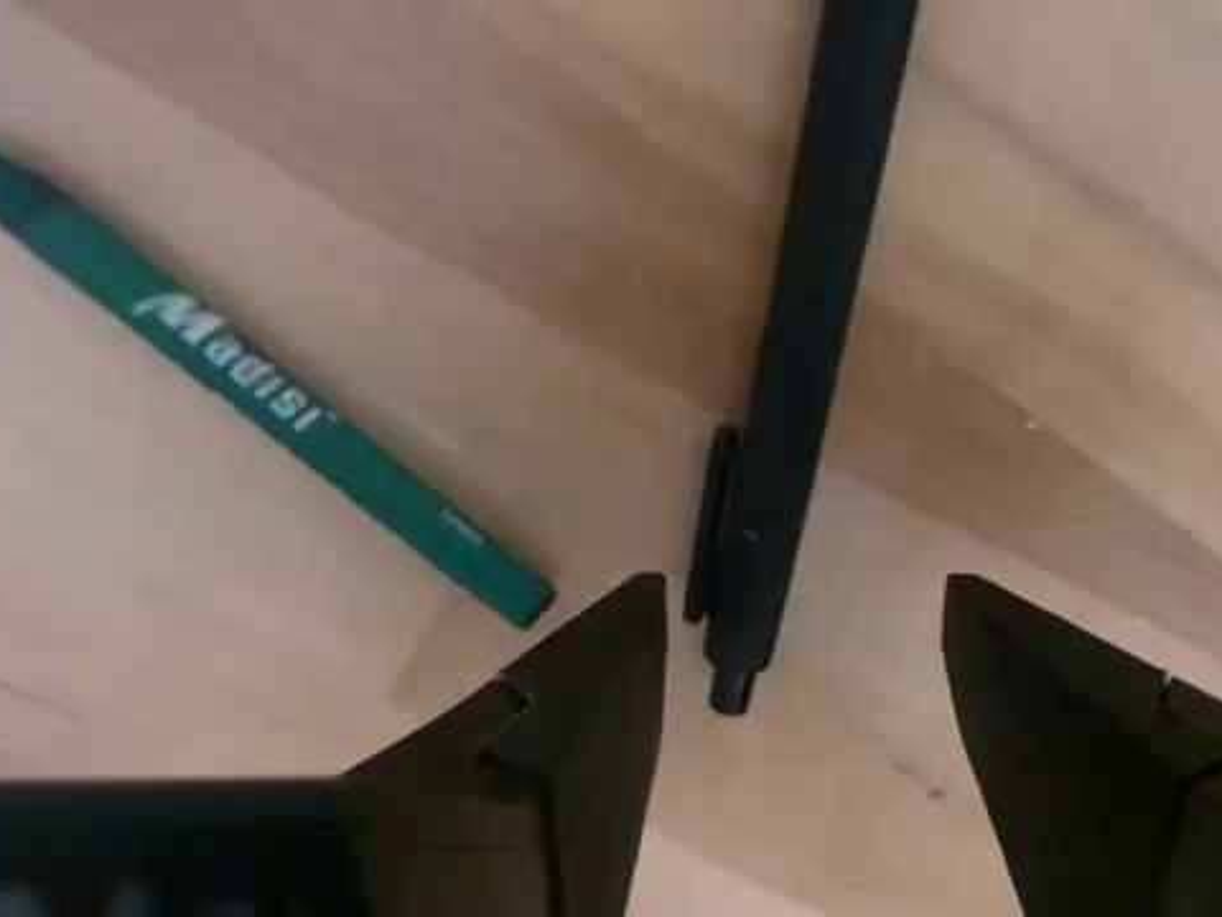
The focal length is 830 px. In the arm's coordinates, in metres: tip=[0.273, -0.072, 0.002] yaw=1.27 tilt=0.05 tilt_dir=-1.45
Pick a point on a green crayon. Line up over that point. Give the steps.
Green crayon: pixel (57, 227)
Spot straight below the gripper: (814, 570)
Error right in the image ~ -0.090 m
Error up in the image ~ 0.047 m
Image right, in the arm's axes = (cos(yaw), sin(yaw)) = (cos(1.27), sin(1.27)) = (0.296, 0.955)
Image up, in the arm's axes = (-sin(yaw), cos(yaw)) = (-0.955, 0.296)
Move = error right * image right + error up * image up = -0.090 * (0.296, 0.955) + 0.047 * (-0.955, 0.296) = (-0.072, -0.072) m
Goal = tip + move = (0.273, -0.072) + (-0.072, -0.072) = (0.201, -0.144) m
Distance to move = sqrt((-0.072)**2 + (-0.072)**2) = 0.102 m
Lined up already (within 0.02 m)? 0.102 >= 0.02, so no
